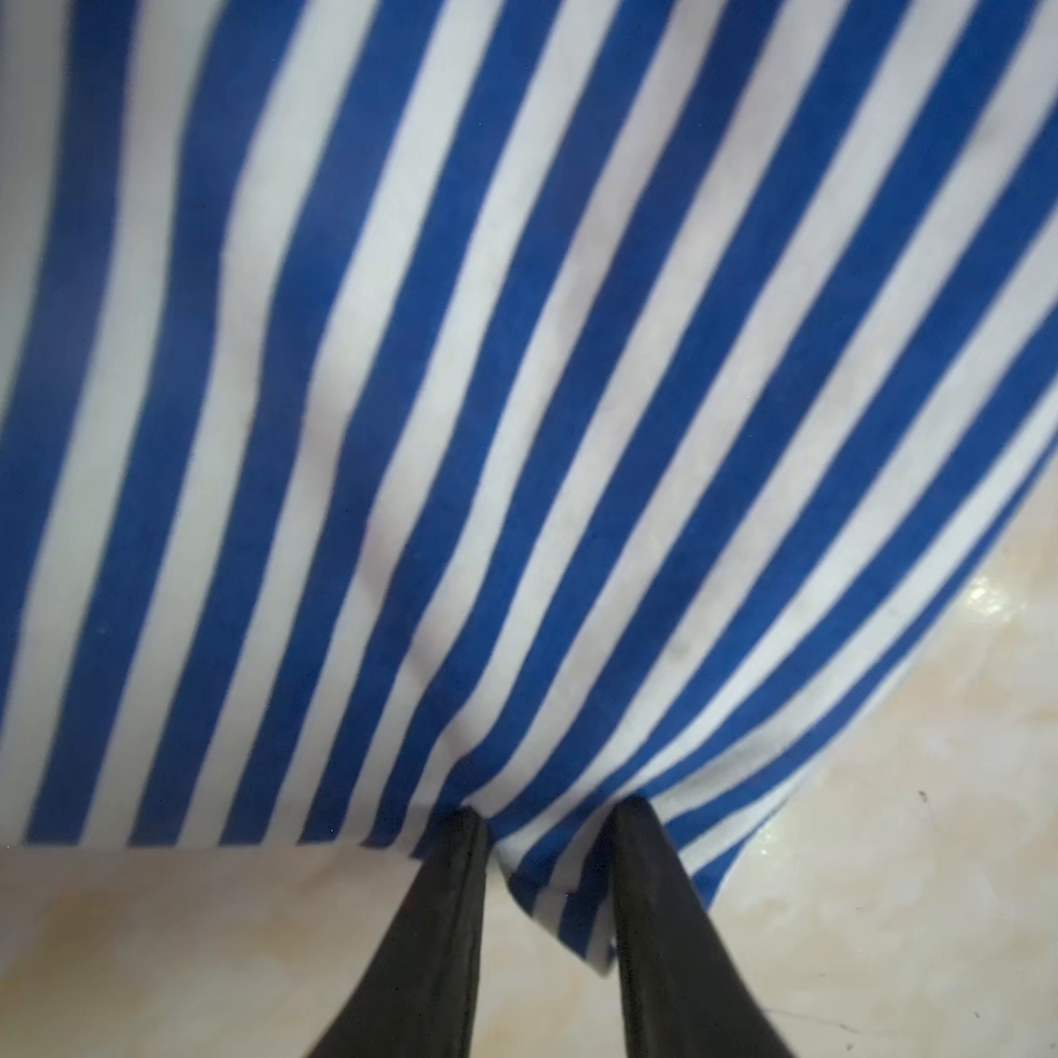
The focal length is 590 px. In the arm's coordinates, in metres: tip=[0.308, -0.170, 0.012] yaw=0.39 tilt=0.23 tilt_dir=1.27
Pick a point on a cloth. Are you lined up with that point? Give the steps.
Cloth: pixel (509, 413)
Spot straight below the gripper: (534, 847)
Error right in the picture: about -0.004 m
Error up in the picture: about 0.067 m
Picture right, in the arm's axes = (cos(yaw), sin(yaw)) = (cos(0.39), sin(0.39)) = (0.925, 0.380)
Picture up, in the arm's axes = (-sin(yaw), cos(yaw)) = (-0.380, 0.925)
Move = error right * picture right + error up * picture up = -0.004 * (0.925, 0.380) + 0.067 * (-0.380, 0.925) = (-0.029, 0.060) m
Target = tip + move = (0.308, -0.170) + (-0.029, 0.060) = (0.279, -0.110) m
Length of the move = sqrt((-0.029)^2 + 0.060^2) = 0.067 m
Lined up (within 0.02 m)? 0.067 >= 0.02, so no
